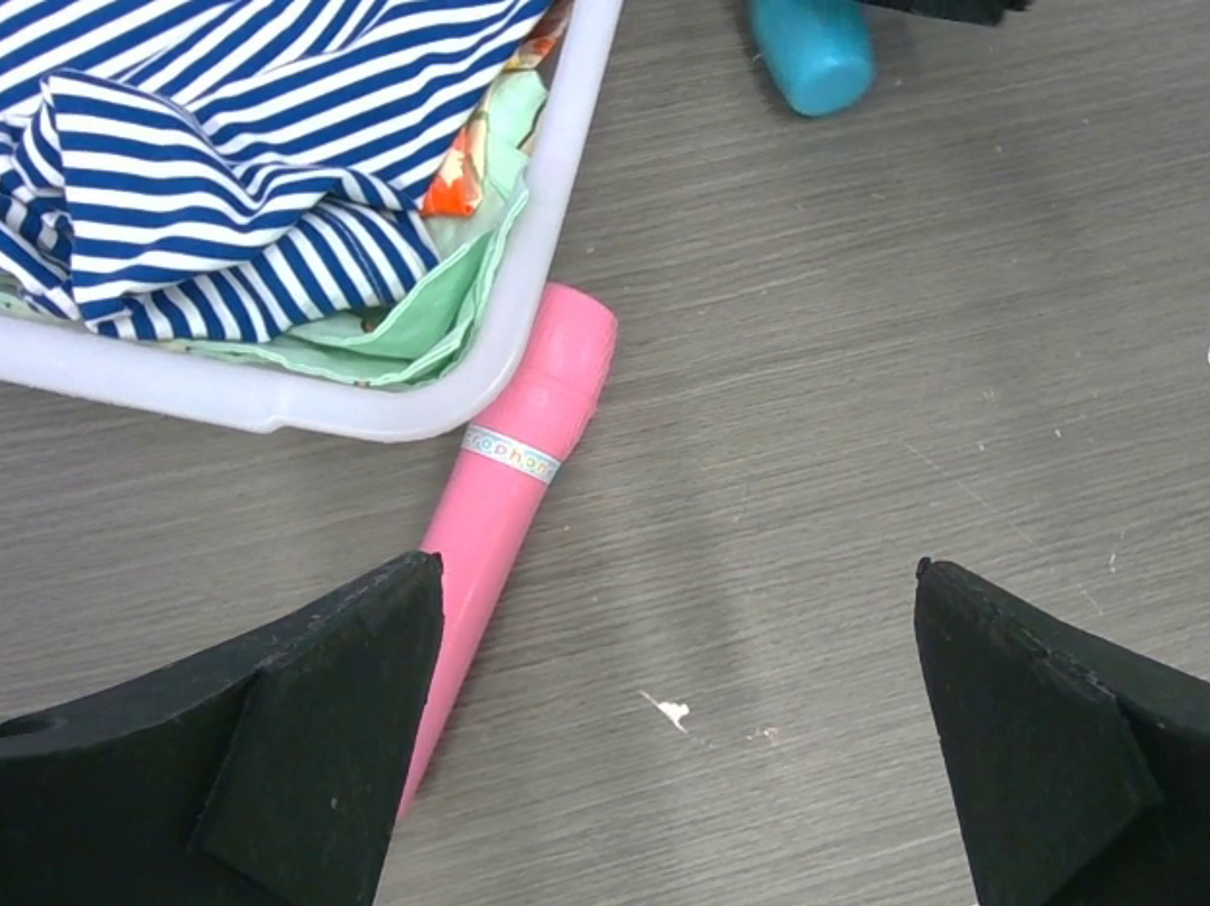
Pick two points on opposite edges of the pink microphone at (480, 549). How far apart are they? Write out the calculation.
Physical size: about 3.2 cm
Edges: (430, 526), (513, 564)
Apparent size = sqrt((513 - 430)^2 + (564 - 526)^2) = 91 px
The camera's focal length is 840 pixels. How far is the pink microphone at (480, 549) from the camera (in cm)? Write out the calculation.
Depth = focal length * physical size / apparent size = 840 * 3.2 / 91 = 29.5 cm
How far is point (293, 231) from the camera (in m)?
0.258
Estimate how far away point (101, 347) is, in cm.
22.9
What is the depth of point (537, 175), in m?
0.245
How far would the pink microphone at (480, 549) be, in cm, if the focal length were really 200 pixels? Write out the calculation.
Depth = focal length * physical size / apparent size = 200 * 3.2 / 91 = 7.0 cm
